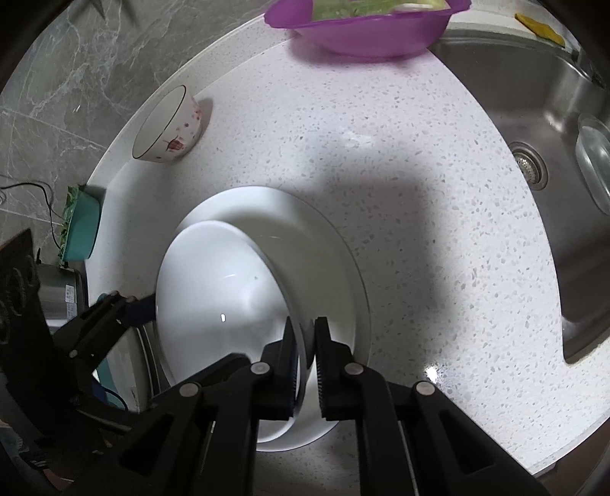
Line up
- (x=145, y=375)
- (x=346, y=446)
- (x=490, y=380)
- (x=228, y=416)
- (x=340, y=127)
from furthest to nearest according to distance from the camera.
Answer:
(x=145, y=375) > (x=340, y=127) > (x=346, y=446) > (x=490, y=380) > (x=228, y=416)

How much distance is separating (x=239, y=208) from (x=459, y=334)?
0.542 ft

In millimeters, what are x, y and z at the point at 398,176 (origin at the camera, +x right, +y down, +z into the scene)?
(67, -63, 149)

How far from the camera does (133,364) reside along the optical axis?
0.187 meters

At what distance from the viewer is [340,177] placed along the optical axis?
0.166 m

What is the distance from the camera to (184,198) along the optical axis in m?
0.241

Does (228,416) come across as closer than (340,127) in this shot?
Yes

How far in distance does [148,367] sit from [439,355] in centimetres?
28.5

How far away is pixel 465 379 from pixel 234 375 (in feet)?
0.462

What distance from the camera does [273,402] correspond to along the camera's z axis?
0.065 meters

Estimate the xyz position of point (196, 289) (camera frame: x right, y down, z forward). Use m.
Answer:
(-0.076, 0.018, 0.150)

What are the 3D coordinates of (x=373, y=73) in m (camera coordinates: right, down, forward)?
(0.067, -0.188, 0.166)

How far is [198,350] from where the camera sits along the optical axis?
0.151 m

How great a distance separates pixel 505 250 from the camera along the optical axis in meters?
0.112

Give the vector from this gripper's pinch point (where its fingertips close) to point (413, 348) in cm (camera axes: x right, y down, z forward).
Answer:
(6.8, 1.7, 0.2)

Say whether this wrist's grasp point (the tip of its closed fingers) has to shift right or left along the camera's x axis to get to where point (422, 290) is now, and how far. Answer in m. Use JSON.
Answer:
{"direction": "right", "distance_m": 0.073}

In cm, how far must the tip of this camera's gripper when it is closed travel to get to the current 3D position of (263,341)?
4.9

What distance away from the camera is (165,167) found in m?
0.276

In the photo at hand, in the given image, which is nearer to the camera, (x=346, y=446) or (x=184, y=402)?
(x=184, y=402)

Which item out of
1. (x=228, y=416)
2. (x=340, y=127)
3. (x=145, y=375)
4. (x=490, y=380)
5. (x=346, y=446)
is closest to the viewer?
(x=228, y=416)

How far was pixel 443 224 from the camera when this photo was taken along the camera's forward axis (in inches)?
5.24

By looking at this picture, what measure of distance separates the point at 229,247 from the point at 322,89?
7.18 inches

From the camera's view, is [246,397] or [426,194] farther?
[426,194]

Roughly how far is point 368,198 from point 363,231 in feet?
0.079

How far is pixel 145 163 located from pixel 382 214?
0.403 metres

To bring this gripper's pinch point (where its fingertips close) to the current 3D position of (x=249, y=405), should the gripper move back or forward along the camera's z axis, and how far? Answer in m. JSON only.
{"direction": "back", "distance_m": 0.071}

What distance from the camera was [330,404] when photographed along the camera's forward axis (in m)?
0.065
